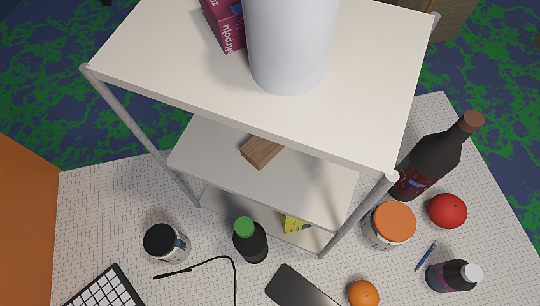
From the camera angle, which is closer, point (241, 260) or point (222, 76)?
point (222, 76)

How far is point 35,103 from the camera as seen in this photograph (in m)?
1.95

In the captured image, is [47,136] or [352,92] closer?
[352,92]

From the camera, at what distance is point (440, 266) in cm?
59.4

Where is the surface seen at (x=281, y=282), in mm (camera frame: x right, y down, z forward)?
(23, 266, 645)

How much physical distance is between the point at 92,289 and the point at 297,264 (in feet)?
1.39

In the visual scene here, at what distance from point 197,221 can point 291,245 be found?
21.7cm

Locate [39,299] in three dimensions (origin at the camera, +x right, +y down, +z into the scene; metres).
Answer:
(-0.457, 0.291, 0.622)

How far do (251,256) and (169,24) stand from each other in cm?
40.6

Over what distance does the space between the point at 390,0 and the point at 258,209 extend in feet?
5.21

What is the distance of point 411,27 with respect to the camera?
0.31 metres

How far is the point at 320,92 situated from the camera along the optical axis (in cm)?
27.9

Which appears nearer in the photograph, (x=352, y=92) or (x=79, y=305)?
(x=352, y=92)

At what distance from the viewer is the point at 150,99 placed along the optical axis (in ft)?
6.36

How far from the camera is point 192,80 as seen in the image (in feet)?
0.95

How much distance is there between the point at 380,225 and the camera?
59.7 cm

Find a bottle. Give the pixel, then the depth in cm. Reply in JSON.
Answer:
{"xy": [453, 276], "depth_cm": 55.5}

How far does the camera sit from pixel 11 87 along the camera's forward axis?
79.04 inches

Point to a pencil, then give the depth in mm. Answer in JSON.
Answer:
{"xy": [426, 255], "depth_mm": 662}
